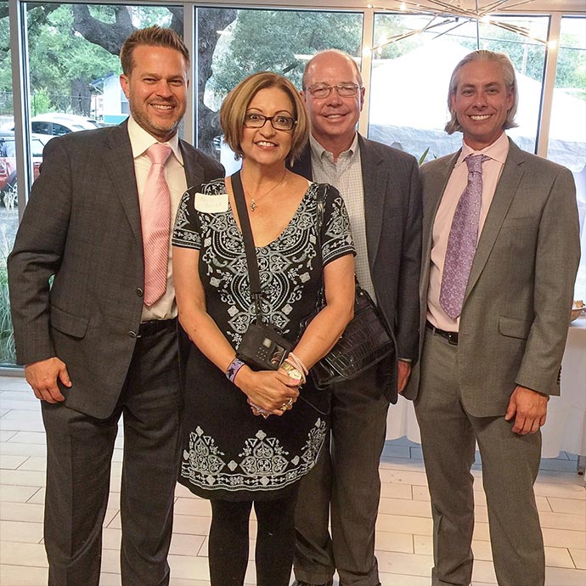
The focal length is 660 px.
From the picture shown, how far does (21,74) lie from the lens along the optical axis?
446 centimetres

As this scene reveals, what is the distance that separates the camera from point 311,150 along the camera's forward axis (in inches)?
83.8

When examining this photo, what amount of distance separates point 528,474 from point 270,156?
1.23 metres

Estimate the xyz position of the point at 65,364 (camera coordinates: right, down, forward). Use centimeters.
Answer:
(-67, 21, 195)

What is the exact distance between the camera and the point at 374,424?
2152mm

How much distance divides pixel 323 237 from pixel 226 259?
264 mm

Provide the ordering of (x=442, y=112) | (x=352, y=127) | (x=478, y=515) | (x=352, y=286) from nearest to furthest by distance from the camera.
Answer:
(x=352, y=286) < (x=352, y=127) < (x=478, y=515) < (x=442, y=112)

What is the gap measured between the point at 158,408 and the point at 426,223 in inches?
40.4

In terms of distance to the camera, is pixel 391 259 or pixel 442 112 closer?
pixel 391 259

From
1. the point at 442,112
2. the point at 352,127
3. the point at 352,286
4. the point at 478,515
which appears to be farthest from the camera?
the point at 442,112

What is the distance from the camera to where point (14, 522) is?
283 centimetres

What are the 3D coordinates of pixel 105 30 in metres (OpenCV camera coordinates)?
(-1.26, -1.76, 4.44)

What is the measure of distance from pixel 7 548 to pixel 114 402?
117 centimetres

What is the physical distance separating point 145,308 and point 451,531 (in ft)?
4.07

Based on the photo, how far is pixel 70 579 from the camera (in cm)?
204

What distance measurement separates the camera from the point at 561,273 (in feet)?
6.18

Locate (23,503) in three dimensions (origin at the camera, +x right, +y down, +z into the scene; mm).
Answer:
(-1224, 954, 2996)

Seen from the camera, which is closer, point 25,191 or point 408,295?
point 408,295

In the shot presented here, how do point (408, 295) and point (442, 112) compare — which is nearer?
point (408, 295)

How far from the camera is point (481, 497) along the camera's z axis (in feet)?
10.4

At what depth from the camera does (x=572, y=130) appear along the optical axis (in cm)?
430

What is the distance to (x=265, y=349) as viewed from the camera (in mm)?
1644

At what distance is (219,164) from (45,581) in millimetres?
1640
